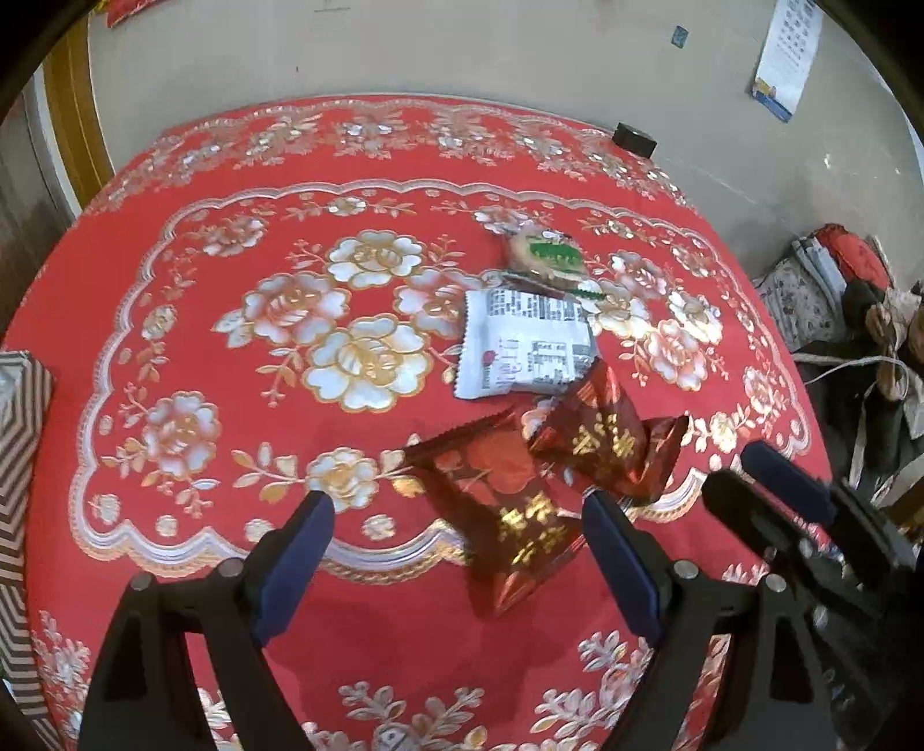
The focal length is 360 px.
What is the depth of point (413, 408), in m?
0.163
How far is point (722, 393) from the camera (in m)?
0.207
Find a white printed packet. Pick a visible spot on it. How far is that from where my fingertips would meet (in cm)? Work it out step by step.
Where the fingertips would meet: pixel (455, 489), depth ≈ 13.1 cm
White printed packet: pixel (526, 347), depth ≈ 16.6 cm
Ahead = object depth − fingertip depth = 16.6 − 13.1 = 3.5 cm
Right of the fingertips ≈ 3.4 cm
Down from the fingertips ≈ -5.9 cm
Straight-line distance = √(ahead² + right² + down²) = √(3.5² + 3.4² + (-5.9)²) = 7.7 cm
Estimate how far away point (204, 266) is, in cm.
18.1
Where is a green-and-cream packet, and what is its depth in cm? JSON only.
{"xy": [549, 255], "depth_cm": 19.8}
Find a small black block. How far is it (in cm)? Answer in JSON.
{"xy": [634, 139], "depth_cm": 40.4}
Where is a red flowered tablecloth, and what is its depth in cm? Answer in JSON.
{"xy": [231, 463], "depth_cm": 13.4}
